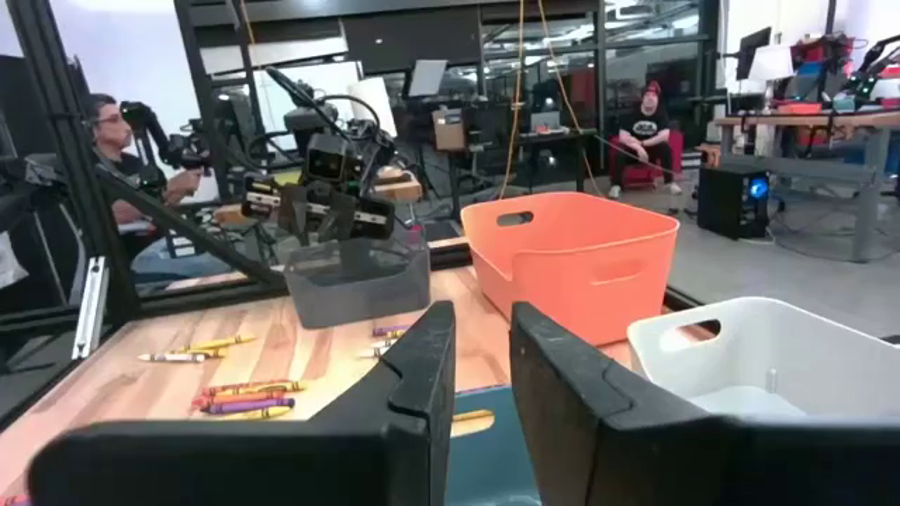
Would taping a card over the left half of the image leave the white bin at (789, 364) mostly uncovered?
yes

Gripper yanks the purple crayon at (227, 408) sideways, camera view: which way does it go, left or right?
right

